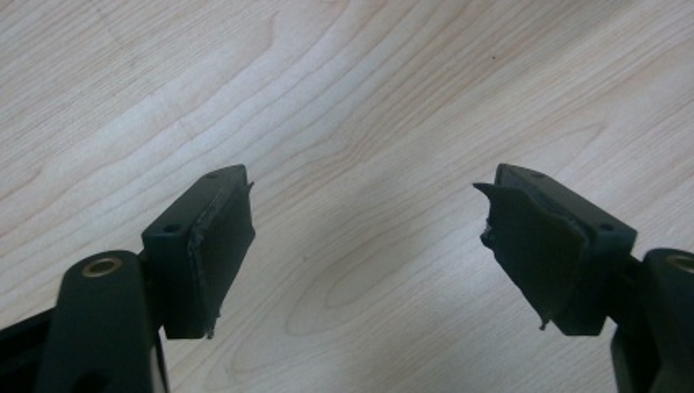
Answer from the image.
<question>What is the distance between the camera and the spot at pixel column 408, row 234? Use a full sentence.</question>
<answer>The spot at pixel column 408, row 234 appears at a camera distance of 6.4 inches.</answer>
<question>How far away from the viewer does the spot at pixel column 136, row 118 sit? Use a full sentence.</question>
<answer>The camera is separated from the spot at pixel column 136, row 118 by 6.7 inches.</answer>
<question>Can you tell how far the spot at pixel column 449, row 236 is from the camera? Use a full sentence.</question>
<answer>The spot at pixel column 449, row 236 has a depth from the camera of 6.4 inches.</answer>
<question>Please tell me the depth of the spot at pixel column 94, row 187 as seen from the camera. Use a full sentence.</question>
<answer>The camera is separated from the spot at pixel column 94, row 187 by 6.6 inches.</answer>
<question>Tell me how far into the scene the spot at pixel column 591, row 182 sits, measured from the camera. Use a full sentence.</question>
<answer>The estimated depth of the spot at pixel column 591, row 182 from the camera is 6.4 inches.</answer>
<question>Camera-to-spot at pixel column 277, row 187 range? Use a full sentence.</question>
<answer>The spot at pixel column 277, row 187 is at a depth of 6.5 inches.</answer>
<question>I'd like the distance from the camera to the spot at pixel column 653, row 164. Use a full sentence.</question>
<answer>The camera is separated from the spot at pixel column 653, row 164 by 6.4 inches.</answer>
